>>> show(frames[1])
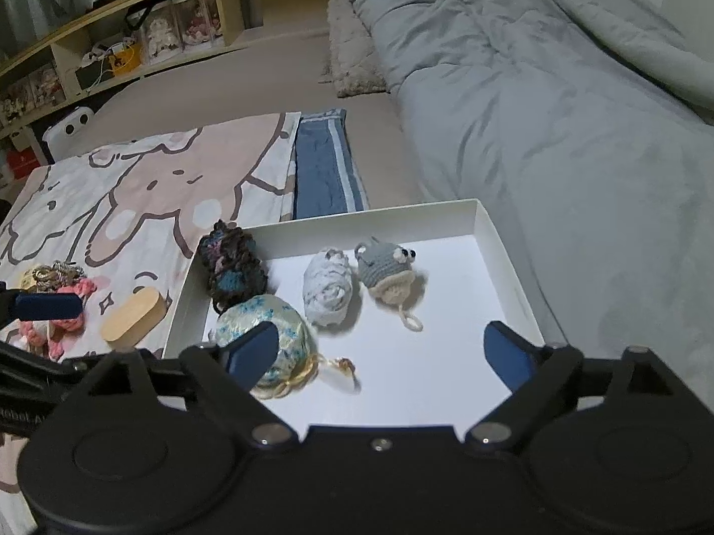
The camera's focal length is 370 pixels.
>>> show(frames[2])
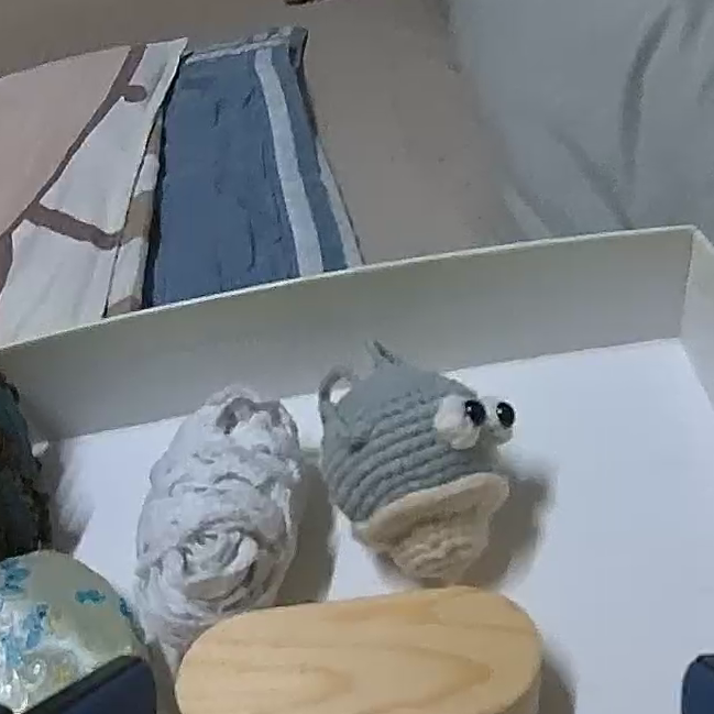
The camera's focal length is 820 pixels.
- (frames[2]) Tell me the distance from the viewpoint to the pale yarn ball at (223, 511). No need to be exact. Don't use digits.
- Two hundred fifteen millimetres
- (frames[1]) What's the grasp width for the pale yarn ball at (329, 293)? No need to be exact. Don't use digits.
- Forty-seven millimetres
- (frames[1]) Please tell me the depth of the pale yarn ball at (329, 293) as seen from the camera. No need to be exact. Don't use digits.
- Three hundred twenty-nine millimetres
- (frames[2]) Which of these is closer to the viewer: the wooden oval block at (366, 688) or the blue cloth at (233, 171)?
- The wooden oval block
